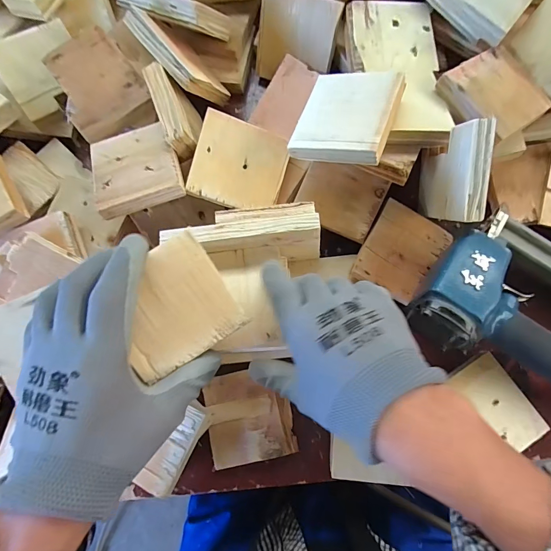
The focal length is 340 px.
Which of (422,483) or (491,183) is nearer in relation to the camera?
(422,483)

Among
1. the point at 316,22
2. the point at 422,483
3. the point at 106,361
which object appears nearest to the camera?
the point at 422,483

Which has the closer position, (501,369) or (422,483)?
(422,483)

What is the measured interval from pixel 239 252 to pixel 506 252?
9.77 inches

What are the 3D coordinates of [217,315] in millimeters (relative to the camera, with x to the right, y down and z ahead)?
(-42, 31, 250)

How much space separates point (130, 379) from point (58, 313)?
59mm

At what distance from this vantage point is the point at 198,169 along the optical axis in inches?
13.96

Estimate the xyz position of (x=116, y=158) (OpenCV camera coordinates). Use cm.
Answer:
(-15.6, -11.3, 36.3)

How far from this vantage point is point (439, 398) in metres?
0.190

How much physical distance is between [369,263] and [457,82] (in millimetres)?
185

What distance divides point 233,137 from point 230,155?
0.056 ft

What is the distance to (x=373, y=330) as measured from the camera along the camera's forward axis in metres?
0.214

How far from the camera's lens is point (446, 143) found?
1.052 ft

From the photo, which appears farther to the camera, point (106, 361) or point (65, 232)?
point (65, 232)

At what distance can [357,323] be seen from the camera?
0.218 m

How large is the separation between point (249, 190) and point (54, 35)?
297 mm

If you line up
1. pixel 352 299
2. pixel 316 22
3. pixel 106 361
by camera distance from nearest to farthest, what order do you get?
pixel 106 361, pixel 352 299, pixel 316 22

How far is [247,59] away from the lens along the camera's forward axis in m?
0.459

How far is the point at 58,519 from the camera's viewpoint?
0.180 meters

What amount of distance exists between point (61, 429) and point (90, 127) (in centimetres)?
31.4

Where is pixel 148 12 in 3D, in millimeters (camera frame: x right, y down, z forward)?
(-126, -260, 383)

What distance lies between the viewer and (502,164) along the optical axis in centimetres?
36.8

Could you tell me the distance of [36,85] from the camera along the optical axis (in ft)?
1.418
